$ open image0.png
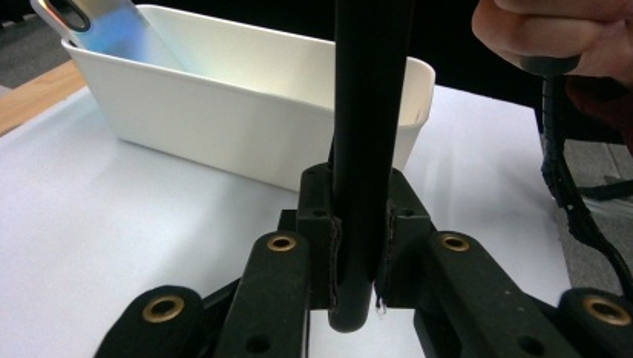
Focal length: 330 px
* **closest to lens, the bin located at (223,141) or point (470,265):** point (470,265)
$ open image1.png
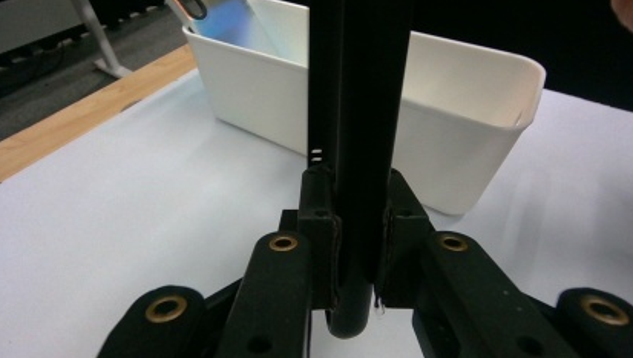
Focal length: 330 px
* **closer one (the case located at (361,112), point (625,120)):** case located at (361,112)
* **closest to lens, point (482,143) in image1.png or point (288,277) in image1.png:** point (288,277) in image1.png
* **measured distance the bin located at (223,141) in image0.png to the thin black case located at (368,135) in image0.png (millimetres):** 211
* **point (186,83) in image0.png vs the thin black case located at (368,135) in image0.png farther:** point (186,83) in image0.png
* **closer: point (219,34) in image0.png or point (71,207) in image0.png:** point (71,207) in image0.png
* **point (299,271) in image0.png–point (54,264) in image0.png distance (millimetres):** 238
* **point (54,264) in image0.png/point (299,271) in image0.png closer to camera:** point (299,271) in image0.png
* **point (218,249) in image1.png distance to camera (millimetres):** 241
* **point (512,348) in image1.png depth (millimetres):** 47
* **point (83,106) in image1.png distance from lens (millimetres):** 397
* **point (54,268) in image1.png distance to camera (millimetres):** 230
